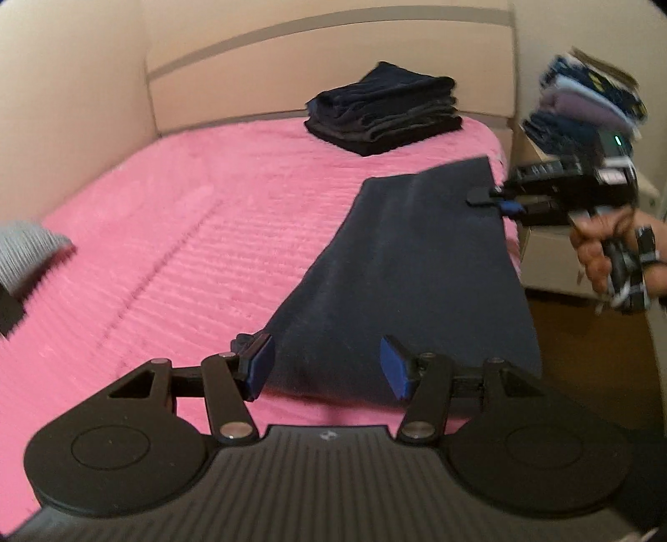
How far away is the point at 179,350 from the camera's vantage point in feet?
0.931

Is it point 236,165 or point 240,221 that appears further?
point 236,165

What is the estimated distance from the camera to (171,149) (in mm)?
947

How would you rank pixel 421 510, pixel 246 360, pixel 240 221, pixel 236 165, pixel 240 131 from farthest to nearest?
pixel 240 131, pixel 236 165, pixel 240 221, pixel 246 360, pixel 421 510

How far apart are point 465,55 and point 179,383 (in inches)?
38.39

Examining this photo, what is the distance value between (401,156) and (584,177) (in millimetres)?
422

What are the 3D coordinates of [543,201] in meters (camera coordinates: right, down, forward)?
(0.233, -0.075, 0.275)

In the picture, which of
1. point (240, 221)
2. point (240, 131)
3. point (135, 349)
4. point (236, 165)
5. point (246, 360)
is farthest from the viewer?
point (240, 131)

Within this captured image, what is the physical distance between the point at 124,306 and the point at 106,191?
66.3 centimetres

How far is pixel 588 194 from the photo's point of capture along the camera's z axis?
21.8 centimetres

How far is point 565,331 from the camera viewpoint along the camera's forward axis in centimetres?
73.3

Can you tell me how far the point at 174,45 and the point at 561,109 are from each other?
1465mm

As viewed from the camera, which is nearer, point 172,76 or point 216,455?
point 216,455

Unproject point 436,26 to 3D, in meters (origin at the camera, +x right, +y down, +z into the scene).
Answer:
(0.306, -0.703, 0.649)

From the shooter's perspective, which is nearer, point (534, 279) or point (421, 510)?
point (421, 510)

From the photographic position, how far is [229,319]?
0.309 meters

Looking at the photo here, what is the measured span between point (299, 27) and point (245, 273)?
93.4 centimetres

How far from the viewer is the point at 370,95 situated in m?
0.571

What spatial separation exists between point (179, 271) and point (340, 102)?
47.8cm

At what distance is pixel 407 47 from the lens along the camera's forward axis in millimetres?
723

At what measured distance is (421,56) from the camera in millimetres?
723

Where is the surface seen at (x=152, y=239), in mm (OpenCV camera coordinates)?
(-304, -51, 462)

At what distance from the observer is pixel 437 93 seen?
0.614m
